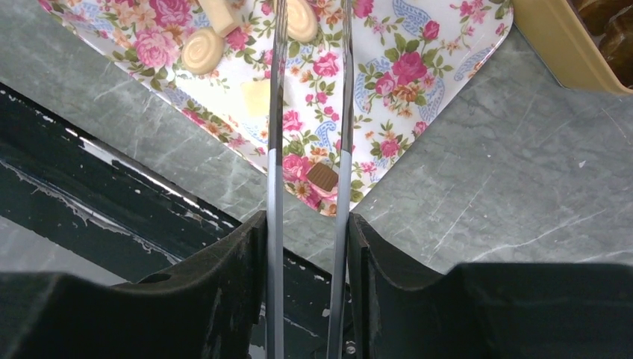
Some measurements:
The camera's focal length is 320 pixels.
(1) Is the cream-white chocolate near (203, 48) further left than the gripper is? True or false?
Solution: True
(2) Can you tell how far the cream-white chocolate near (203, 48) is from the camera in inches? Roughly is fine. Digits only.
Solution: 10
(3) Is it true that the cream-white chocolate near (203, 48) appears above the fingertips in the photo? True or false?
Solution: True
